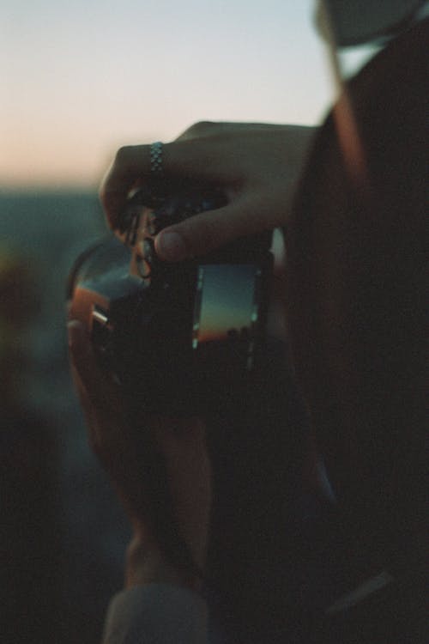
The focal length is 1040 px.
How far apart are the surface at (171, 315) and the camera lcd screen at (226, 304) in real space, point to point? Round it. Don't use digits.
Three centimetres.
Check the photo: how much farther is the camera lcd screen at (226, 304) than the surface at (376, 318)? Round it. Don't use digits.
Sixteen centimetres.
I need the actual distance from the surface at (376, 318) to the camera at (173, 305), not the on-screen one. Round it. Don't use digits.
Nineteen centimetres.
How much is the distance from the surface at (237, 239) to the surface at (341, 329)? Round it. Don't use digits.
Sixteen centimetres.
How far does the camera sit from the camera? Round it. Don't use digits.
Sixty centimetres.
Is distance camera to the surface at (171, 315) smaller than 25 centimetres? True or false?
False.
